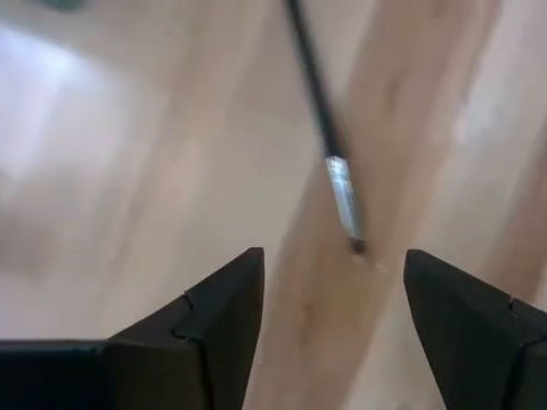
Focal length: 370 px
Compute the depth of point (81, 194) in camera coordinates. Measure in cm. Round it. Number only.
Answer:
17
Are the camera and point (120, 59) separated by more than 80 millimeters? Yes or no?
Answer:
yes
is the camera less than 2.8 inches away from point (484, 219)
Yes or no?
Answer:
no
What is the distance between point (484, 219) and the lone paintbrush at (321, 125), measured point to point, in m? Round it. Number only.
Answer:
0.07
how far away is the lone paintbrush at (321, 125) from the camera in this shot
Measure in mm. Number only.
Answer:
145
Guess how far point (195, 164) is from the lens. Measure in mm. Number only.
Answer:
159
